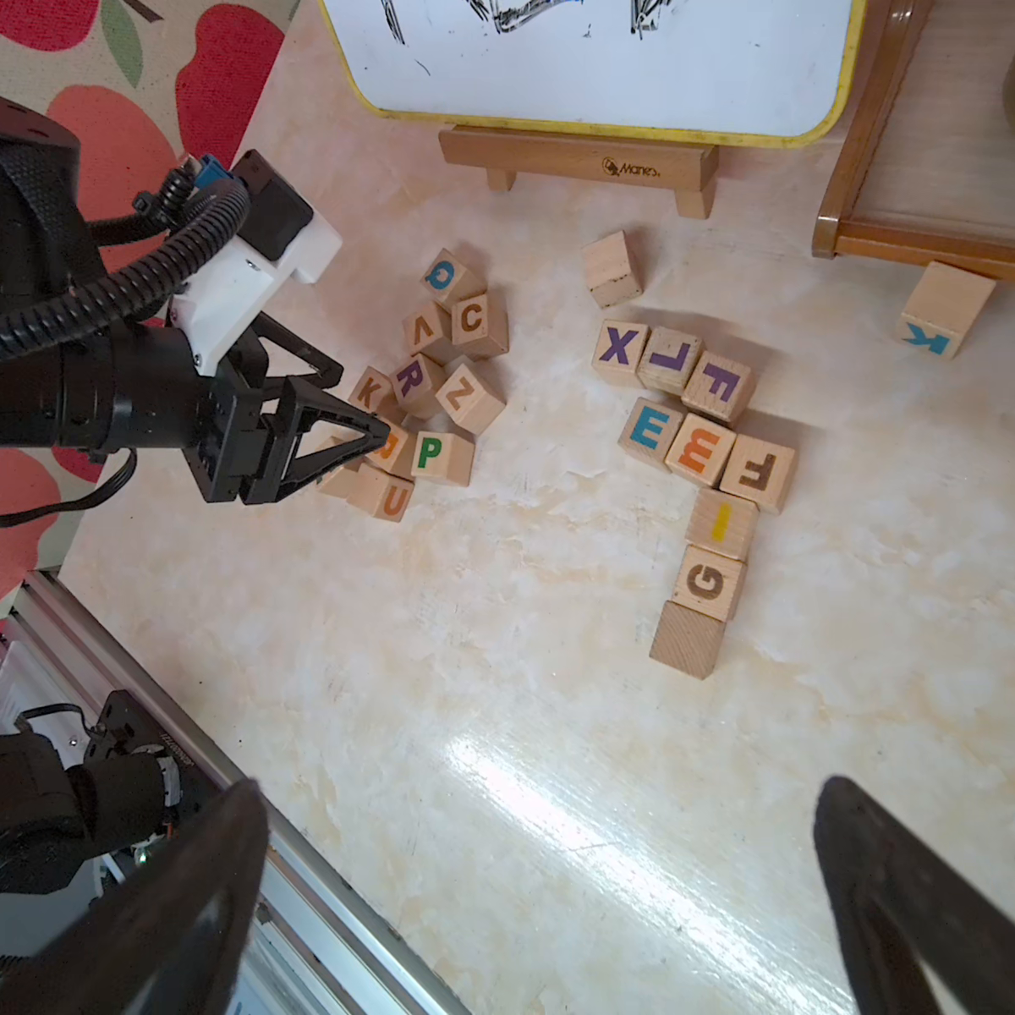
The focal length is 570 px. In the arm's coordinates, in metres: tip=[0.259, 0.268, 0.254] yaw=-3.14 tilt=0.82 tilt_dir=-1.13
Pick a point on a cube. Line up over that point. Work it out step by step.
Cube: at (607, 259)
Spot straight below the gripper: (719, 705)
Gap right in the picture ≈ -0.045 m
Gap up in the picture ≈ 0.249 m
Picture right, in the arm's axes = (cos(yaw), sin(yaw)) = (cos(-3.14), sin(-3.14)) = (-1.000, -0.002)
Picture up, in the arm's axes = (-sin(yaw), cos(yaw)) = (0.002, -1.000)
Move = gap right * picture right + gap up * picture up = -0.045 * (-1.000, -0.002) + 0.249 * (0.002, -1.000) = (0.045, -0.249) m
New position = tip + move = (0.259, 0.268) + (0.045, -0.249) = (0.304, 0.019) m
Distance to move = sqrt(0.045^2 + (-0.249)^2) = 0.253 m
Lined up before moving (within 0.02 m)? 0.253 >= 0.02, so no
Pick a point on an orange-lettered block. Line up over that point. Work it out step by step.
Orange-lettered block: at (703, 441)
Spot straight below the gripper: (719, 705)
Gap right in the picture ≈ 0.005 m (measured parallel to the ground, though from here the point appears left of the landing spot)
Gap up in the picture ≈ 0.129 m
Picture right, in the arm's axes = (cos(yaw), sin(yaw)) = (cos(-3.14), sin(-3.14)) = (-1.000, -0.002)
Picture up, in the arm's axes = (-sin(yaw), cos(yaw)) = (0.002, -1.000)
Move = gap right * picture right + gap up * picture up = 0.005 * (-1.000, -0.002) + 0.129 * (0.002, -1.000) = (-0.005, -0.129) m
New position = tip + move = (0.259, 0.268) + (-0.005, -0.129) = (0.254, 0.139) m
Distance to move = sqrt((-0.005)^2 + (-0.129)^2) = 0.129 m
Lined up before moving (within 0.02 m)? 0.129 >= 0.02, so no
